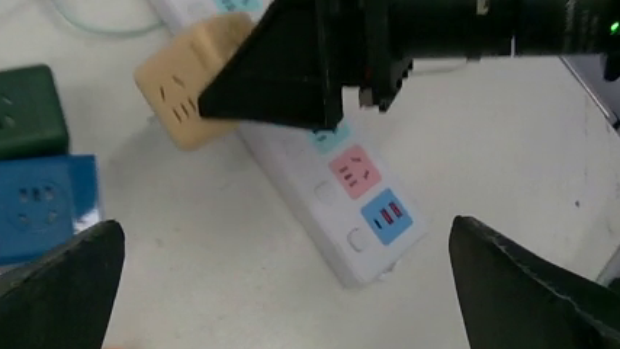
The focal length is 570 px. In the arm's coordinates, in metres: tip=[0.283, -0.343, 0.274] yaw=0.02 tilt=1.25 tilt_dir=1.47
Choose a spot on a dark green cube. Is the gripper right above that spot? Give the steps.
Dark green cube: pixel (10, 114)
Spot straight below the gripper: (162, 309)
Error right in the picture ~ -0.104 m
Error up in the picture ~ 0.101 m
Picture right, in the arm's axes = (cos(yaw), sin(yaw)) = (cos(0.02), sin(0.02)) = (1.000, 0.020)
Picture up, in the arm's axes = (-sin(yaw), cos(yaw)) = (-0.020, 1.000)
Move = error right * picture right + error up * picture up = -0.104 * (1.000, 0.020) + 0.101 * (-0.020, 1.000) = (-0.106, 0.099) m
New position = tip + move = (0.283, -0.343) + (-0.106, 0.099) = (0.177, -0.244) m
Length of the move = sqrt((-0.106)**2 + 0.099**2) = 0.145 m
Lined up (within 0.02 m)? 0.145 >= 0.02, so no
